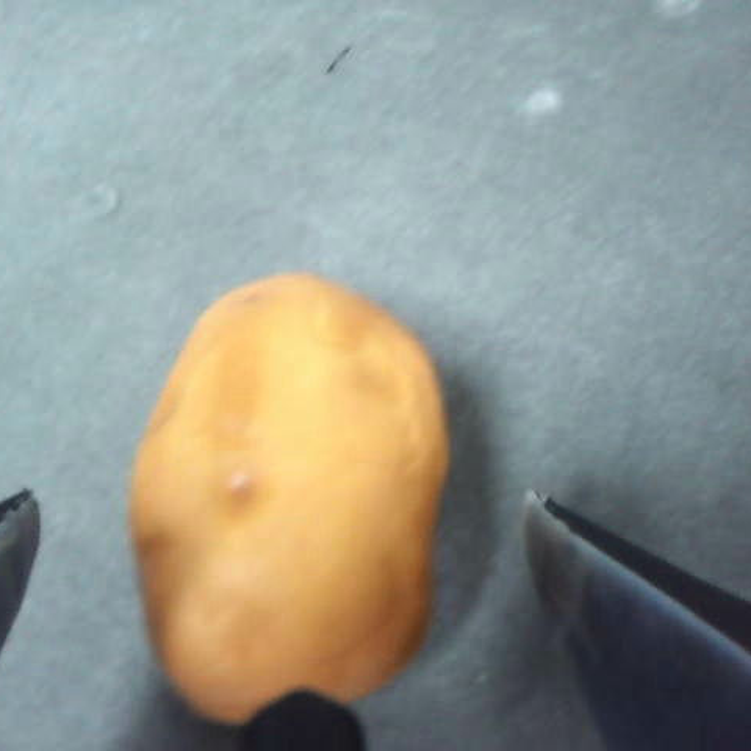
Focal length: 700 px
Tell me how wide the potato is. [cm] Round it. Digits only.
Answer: 6
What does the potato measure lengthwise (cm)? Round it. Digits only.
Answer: 9
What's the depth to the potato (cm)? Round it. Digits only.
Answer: 12
